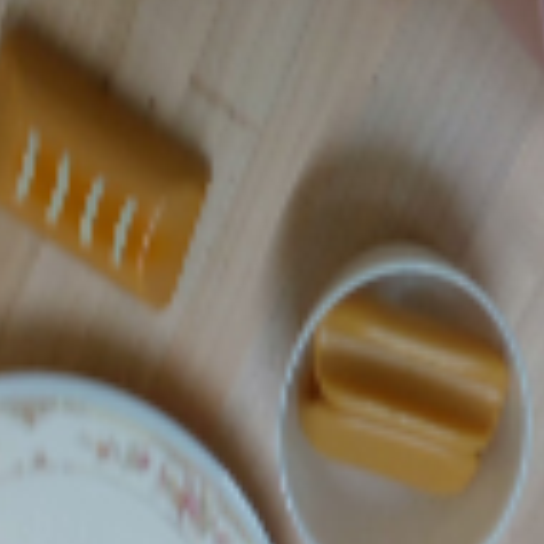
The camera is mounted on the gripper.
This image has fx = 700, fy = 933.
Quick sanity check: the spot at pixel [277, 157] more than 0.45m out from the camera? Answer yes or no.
No.

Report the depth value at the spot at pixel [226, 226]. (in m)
0.334

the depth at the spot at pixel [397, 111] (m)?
0.311

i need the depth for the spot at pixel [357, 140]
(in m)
0.316

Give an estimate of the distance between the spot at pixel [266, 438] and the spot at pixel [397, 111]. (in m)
0.141

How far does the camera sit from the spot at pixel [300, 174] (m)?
0.323

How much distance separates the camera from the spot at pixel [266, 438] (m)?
0.363

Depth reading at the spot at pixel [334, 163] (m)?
0.320

